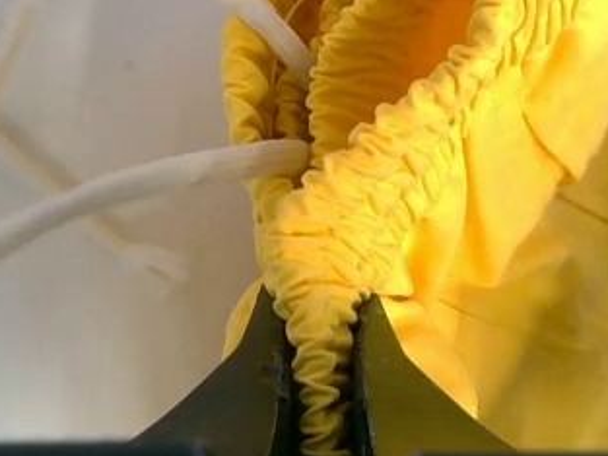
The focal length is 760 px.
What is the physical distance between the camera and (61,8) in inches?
7.58

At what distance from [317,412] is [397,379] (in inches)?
0.46

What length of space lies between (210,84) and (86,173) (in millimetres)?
43

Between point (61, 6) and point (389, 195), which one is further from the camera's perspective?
point (61, 6)

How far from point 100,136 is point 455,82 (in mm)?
107

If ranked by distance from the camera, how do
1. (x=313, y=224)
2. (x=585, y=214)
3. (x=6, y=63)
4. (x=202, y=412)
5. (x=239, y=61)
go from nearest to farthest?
(x=202, y=412), (x=313, y=224), (x=239, y=61), (x=6, y=63), (x=585, y=214)

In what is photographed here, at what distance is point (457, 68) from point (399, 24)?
2.7cm

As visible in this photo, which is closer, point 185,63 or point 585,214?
point 185,63

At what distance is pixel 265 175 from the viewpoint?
140mm

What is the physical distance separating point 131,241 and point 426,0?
101 millimetres

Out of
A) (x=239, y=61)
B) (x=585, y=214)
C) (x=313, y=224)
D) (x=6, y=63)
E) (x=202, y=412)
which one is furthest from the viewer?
(x=585, y=214)

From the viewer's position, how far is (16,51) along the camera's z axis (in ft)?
0.61

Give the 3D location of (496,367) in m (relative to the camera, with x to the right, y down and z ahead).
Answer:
(0.068, 0.050, 0.271)

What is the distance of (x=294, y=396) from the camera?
4.16 inches

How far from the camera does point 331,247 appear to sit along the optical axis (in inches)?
4.68

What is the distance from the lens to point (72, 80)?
19.4 centimetres

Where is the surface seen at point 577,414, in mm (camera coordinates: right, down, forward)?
(103, 70, 283)

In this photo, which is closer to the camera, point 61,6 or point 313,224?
point 313,224

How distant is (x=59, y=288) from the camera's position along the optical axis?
0.19m

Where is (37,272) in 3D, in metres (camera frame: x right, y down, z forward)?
(-0.067, 0.011, 0.191)

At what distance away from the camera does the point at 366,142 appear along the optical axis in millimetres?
122

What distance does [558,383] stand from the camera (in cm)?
28.1

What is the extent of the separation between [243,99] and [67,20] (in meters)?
0.07
